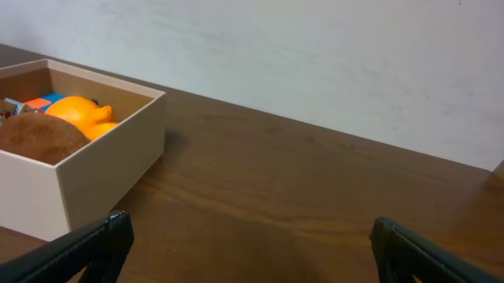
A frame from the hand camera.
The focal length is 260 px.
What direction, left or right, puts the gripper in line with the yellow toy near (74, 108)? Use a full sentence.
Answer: With the gripper as reference, the yellow toy near (74, 108) sits to the left.
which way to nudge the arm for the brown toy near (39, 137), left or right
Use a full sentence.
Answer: For alignment with the brown toy near (39, 137), the direction of travel is left.
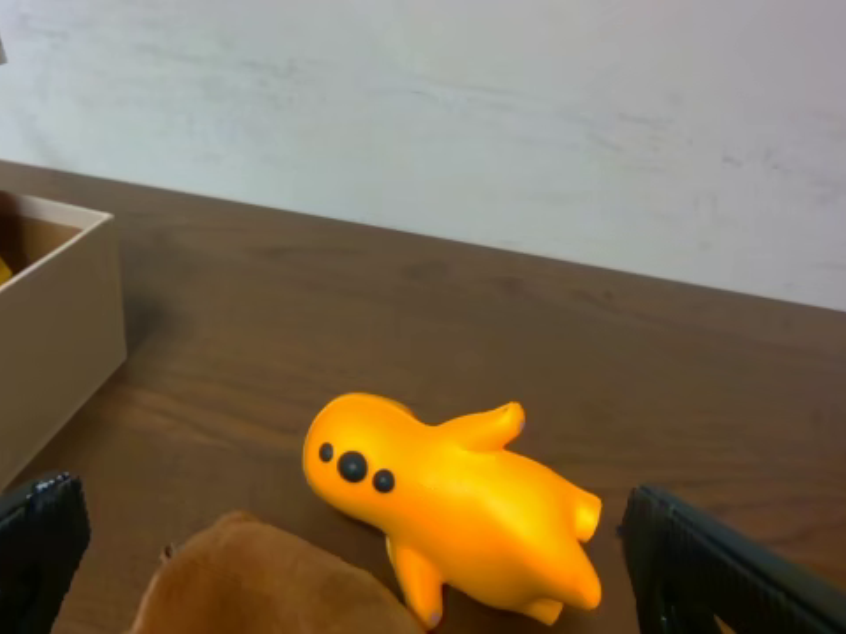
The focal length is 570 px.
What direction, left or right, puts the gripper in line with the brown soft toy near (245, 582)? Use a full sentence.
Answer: With the gripper as reference, the brown soft toy near (245, 582) sits to the left.
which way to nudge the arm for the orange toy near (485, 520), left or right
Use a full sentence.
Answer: For alignment with the orange toy near (485, 520), the direction of travel is right.
